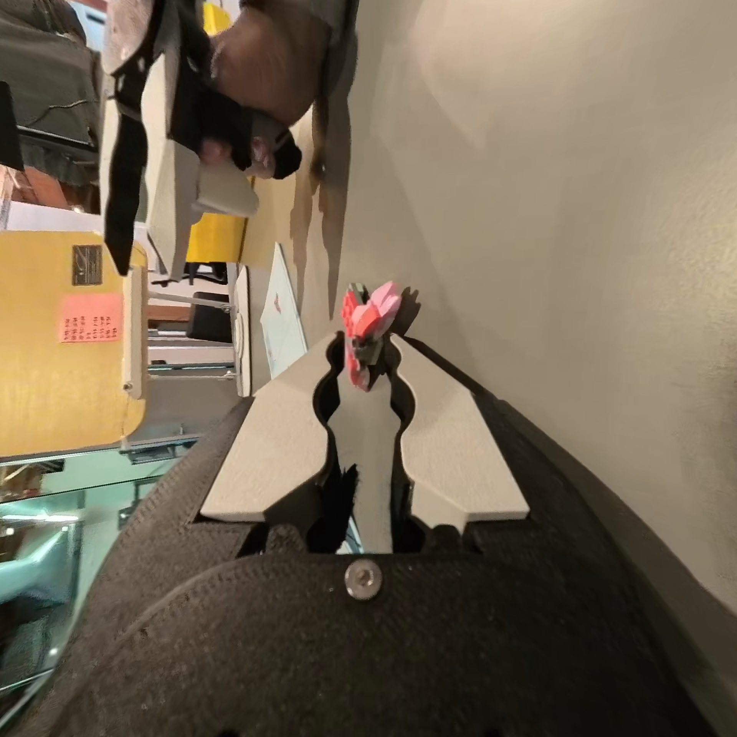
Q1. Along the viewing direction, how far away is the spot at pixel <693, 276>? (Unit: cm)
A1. 6.2 centimeters

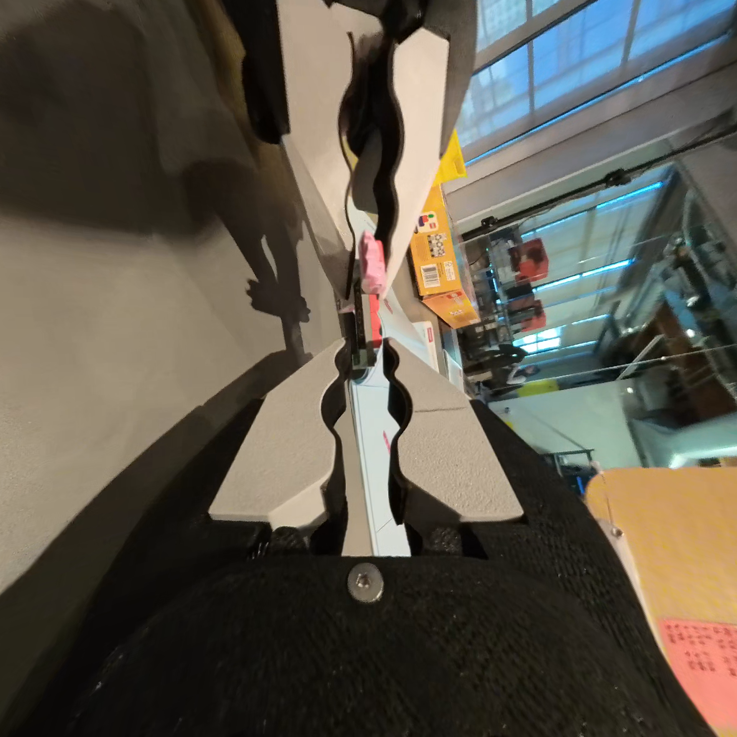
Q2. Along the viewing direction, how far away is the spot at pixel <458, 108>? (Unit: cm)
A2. 12.9 centimeters

